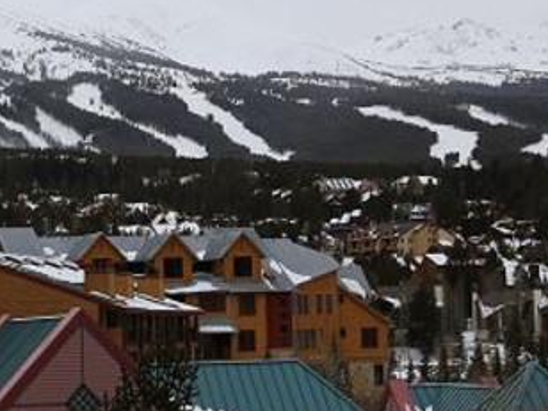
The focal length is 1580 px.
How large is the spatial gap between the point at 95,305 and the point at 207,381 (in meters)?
15.0

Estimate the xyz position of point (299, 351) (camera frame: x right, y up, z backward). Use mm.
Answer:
(1209, -7010, -76591)

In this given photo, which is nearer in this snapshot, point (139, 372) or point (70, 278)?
point (139, 372)

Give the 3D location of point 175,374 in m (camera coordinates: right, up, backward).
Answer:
(-1.32, -2.26, -21.16)

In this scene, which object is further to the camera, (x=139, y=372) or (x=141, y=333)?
(x=141, y=333)

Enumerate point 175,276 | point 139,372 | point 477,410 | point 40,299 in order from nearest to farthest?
1. point 139,372
2. point 477,410
3. point 40,299
4. point 175,276

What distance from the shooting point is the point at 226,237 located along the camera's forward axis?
79047 millimetres

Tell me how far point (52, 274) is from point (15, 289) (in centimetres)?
660

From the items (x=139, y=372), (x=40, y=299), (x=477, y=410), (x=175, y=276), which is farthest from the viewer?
(x=175, y=276)

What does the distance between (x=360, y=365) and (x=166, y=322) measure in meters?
23.4

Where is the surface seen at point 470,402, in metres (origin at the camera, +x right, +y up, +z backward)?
(4.68, -4.73, -38.68)

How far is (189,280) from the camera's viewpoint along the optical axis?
77.3 meters

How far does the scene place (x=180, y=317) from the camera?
194 feet

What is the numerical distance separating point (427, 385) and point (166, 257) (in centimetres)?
3749

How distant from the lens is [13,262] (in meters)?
58.7

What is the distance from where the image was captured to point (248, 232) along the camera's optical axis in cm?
7865

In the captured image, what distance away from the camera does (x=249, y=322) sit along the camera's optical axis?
7719 cm

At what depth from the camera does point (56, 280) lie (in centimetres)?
5220

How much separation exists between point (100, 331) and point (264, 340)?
42799 millimetres

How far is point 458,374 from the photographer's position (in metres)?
77.1

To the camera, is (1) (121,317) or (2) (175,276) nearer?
(1) (121,317)

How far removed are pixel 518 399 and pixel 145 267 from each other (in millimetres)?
43532

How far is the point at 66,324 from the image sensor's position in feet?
112
